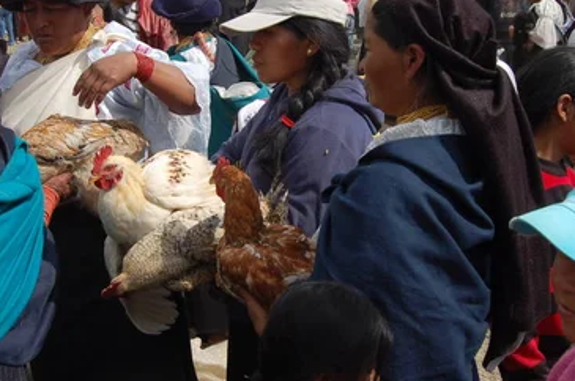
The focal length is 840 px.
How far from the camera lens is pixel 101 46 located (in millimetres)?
2944

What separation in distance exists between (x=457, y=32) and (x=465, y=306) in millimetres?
665

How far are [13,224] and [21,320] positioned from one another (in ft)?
0.91

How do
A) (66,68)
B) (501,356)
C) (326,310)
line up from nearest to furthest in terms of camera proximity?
1. (326,310)
2. (501,356)
3. (66,68)

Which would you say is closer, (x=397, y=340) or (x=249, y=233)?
(x=397, y=340)

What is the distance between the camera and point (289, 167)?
2582mm

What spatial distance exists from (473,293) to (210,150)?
284 centimetres

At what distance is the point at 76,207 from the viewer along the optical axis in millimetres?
2786

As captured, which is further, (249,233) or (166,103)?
(166,103)

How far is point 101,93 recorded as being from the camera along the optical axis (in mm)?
2655

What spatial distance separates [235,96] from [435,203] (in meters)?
2.37

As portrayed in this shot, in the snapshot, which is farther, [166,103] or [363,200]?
[166,103]

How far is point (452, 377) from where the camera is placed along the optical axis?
78.1 inches

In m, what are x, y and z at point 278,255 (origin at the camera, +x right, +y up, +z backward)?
(-0.03, -0.18, -2.25)

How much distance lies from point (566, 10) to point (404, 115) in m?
6.41

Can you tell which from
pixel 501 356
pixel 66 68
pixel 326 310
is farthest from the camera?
pixel 66 68

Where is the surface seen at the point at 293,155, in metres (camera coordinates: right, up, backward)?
(0.02, 0.11, -2.59)

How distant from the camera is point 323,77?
2.78m

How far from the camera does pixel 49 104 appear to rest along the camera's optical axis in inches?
111

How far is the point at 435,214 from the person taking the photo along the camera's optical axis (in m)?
1.94

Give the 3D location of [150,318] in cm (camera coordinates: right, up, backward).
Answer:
(-46, -43, -280)

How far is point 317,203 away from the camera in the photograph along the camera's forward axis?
252 cm

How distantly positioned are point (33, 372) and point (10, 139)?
114 centimetres
